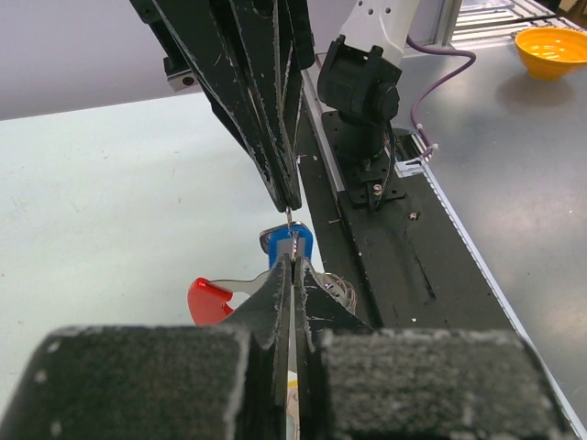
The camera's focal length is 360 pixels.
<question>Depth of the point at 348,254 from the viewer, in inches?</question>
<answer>16.0 in, roughly.</answer>
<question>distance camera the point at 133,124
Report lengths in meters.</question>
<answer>It's about 0.588 m away.</answer>
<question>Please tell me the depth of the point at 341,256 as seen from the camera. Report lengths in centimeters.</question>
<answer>40.4 cm from the camera.</answer>
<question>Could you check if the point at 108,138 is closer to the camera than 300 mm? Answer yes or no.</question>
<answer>No.</answer>
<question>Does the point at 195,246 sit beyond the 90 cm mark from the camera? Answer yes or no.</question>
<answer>No.</answer>
